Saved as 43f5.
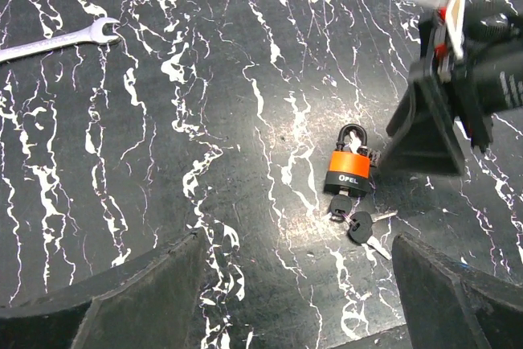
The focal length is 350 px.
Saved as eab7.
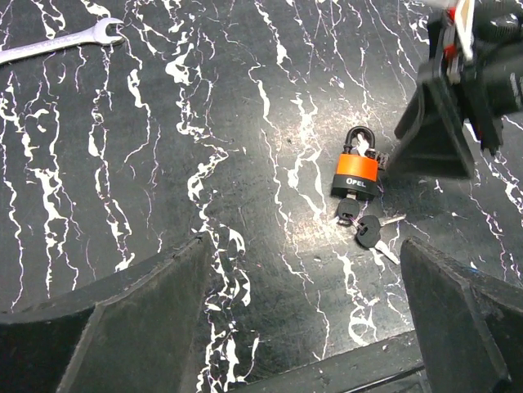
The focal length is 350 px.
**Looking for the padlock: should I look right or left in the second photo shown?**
right

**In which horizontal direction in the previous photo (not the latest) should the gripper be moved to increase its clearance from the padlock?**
left

